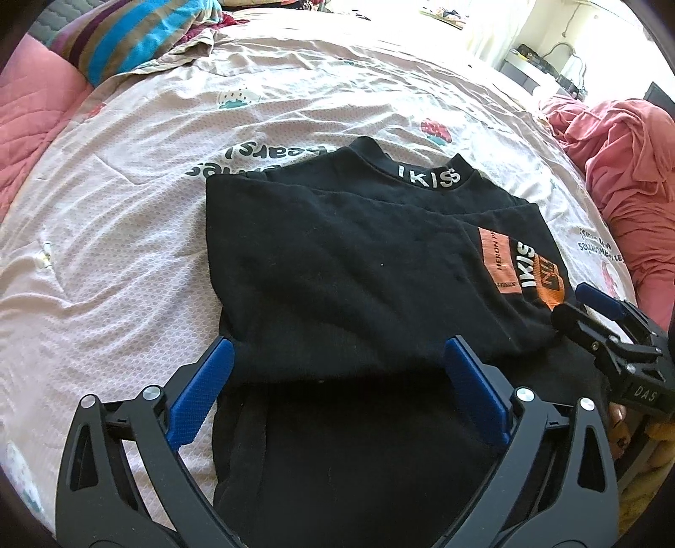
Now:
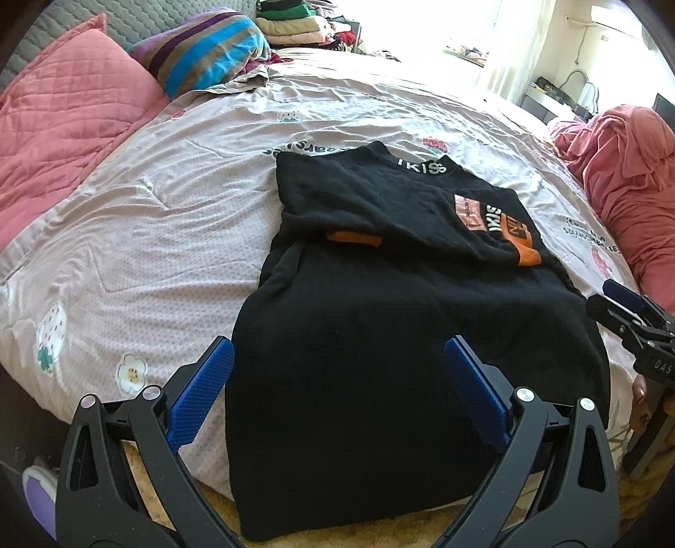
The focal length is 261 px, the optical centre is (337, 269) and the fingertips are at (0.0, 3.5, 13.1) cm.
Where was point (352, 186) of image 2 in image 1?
[336, 253]
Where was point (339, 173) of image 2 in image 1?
[310, 217]
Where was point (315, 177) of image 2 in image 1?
[269, 235]
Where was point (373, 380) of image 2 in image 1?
out of view
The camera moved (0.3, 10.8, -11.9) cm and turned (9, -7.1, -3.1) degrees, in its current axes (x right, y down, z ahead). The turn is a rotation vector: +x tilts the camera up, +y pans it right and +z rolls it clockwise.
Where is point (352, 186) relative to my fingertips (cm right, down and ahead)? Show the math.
In image 1: (336, 253)
Lens distortion: small
Corrected for the turn = (336, 253) rotated by (-9, 7.1, 3.1) degrees = (368, 295)
Shift in y = 295 − 186 = 109 px
Pixels from centre = 295 − 269 = 26 px
Depth = (focal length × move down − pixels from centre × move ahead) / shift = (261 × 10.8 − 26 × (-11.9)) / 109 = (2818.8 − (-309.4)) / 109 = 3128.2 / 109 = 28.7 cm
Right of the camera ≈ 1.8 cm
Down from the camera ≈ -9.4 cm
Offset = (right, down, depth) − fingertips = (1.8, -9.4, 28.7) − (0.0, 3.5, 13.1) = (1.8, -12.9, 15.6) cm
Between the fingers? no
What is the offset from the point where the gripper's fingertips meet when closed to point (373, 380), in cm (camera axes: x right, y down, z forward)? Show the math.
In image 1: out of view, so can't triangulate
Depth by eye ≈ 16.2 cm
Right of the camera ≈ 2.5 cm
Down from the camera ≈ 7.5 cm
Offset = (right, down, depth) − fingertips = (2.5, 7.5, 16.2) − (0.0, 3.5, 13.1) = (2.5, 4.0, 3.1) cm
Between the fingers? no
